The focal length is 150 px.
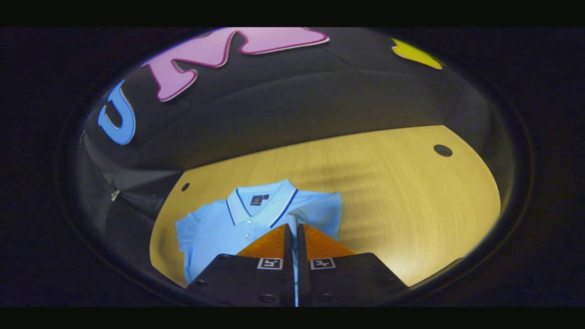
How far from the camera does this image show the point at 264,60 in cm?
19.6

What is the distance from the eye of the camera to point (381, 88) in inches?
9.85

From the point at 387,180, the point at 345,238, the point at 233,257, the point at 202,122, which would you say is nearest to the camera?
the point at 233,257

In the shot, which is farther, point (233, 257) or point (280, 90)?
point (280, 90)

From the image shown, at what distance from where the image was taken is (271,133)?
0.408 meters

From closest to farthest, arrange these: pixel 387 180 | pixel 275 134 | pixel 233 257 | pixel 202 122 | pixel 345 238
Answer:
pixel 233 257
pixel 345 238
pixel 387 180
pixel 202 122
pixel 275 134

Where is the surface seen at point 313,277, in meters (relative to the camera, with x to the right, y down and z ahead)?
(0.010, 0.062, 0.053)

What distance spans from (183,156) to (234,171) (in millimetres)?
244

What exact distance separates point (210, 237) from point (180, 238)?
0.452ft

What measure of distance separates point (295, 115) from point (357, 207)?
0.922 feet

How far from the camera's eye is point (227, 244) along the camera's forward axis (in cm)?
24.3

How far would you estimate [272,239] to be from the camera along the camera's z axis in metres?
0.107

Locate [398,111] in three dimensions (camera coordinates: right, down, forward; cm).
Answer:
(30.2, -18.4, 30.8)

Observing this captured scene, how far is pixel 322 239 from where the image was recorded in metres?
0.107

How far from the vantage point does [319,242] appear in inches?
3.95

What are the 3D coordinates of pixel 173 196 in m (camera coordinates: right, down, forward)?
(-0.564, 0.150, 0.502)

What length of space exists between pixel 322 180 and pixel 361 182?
0.087 m

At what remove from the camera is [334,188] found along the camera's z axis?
29.4cm

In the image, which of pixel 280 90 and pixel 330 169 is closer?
pixel 280 90

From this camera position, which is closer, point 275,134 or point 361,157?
point 361,157

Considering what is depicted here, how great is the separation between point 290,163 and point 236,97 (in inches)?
9.55

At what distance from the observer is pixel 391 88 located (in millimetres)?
244

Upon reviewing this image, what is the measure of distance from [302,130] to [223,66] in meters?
0.286
